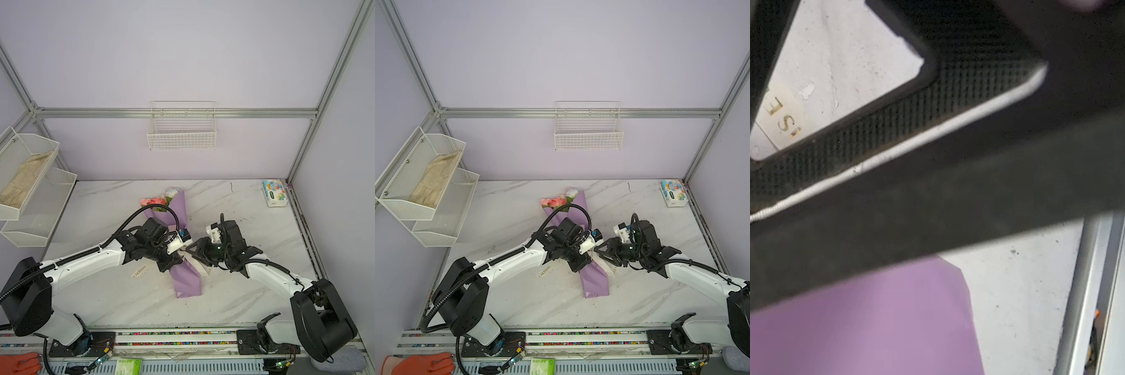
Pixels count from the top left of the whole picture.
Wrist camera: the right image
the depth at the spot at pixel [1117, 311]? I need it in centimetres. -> I'd estimate 31.5 cm.
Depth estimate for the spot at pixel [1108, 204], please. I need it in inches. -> The depth is 1.9 in.
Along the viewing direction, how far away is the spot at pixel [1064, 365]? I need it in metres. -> Around 0.287 m.
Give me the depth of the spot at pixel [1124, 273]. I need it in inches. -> I'd say 12.7 in.
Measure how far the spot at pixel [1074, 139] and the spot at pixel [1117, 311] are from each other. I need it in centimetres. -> 29.2 cm or so.
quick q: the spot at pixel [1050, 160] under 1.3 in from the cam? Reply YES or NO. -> NO
